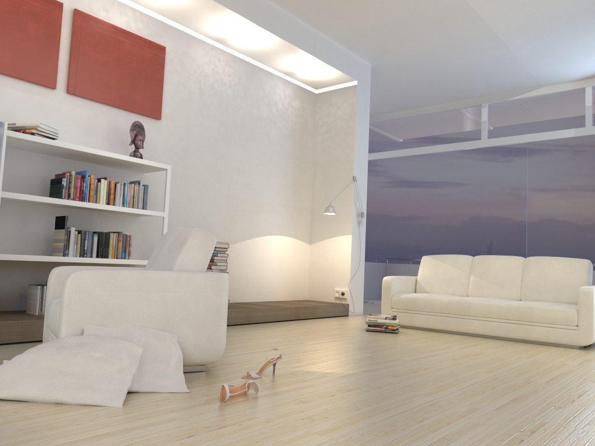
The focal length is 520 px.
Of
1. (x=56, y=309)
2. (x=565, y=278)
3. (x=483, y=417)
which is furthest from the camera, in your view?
(x=565, y=278)

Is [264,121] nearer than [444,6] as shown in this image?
No

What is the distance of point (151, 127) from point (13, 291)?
81.9 inches

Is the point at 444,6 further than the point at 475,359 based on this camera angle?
Yes

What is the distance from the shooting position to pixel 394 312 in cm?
583

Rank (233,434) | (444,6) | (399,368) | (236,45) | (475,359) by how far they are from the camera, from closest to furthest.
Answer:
(233,434) → (399,368) → (475,359) → (444,6) → (236,45)

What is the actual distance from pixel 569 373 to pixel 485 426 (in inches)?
66.0

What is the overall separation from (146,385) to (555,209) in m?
7.10

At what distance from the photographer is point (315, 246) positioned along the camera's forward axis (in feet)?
24.1

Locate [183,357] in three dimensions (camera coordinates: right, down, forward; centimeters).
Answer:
(-63, 74, 284)

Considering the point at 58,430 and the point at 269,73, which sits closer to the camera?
the point at 58,430

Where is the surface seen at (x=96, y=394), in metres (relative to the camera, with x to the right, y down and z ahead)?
(-0.88, 0.75, 2.25)

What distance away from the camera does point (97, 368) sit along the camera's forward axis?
2.34 m

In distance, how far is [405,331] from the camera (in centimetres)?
546

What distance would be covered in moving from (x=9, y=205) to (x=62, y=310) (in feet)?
7.29

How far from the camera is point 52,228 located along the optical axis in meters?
4.56

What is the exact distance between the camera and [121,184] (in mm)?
4661

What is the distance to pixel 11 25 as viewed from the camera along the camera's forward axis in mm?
4293

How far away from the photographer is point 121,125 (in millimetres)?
5108

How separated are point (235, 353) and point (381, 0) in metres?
4.15

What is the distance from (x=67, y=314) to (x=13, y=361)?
1.01ft

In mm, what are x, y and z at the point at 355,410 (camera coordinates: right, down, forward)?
(263, 848, 2324)

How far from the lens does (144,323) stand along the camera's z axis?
2.73 m
